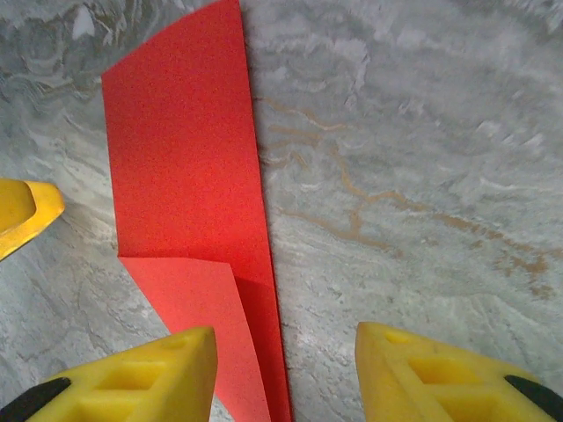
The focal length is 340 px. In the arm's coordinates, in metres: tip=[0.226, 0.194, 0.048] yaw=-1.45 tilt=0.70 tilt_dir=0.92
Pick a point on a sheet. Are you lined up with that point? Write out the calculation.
Sheet: at (179, 166)
Spot straight below the gripper: (335, 312)
Offset right in the picture: about -0.071 m
Offset up in the picture: about 0.058 m
Picture right, in the arm's axes = (cos(yaw), sin(yaw)) = (cos(-1.45), sin(-1.45)) = (0.121, -0.993)
Picture up, in the arm's axes = (-sin(yaw), cos(yaw)) = (0.993, 0.121)
Move = offset right * picture right + offset up * picture up = -0.071 * (0.121, -0.993) + 0.058 * (0.993, 0.121) = (0.049, 0.078) m
Target = tip + move = (0.226, 0.194) + (0.049, 0.078) = (0.275, 0.272) m
Distance to move = sqrt(0.049^2 + 0.078^2) = 0.092 m
Lined up (within 0.02 m)? 0.092 >= 0.02, so no
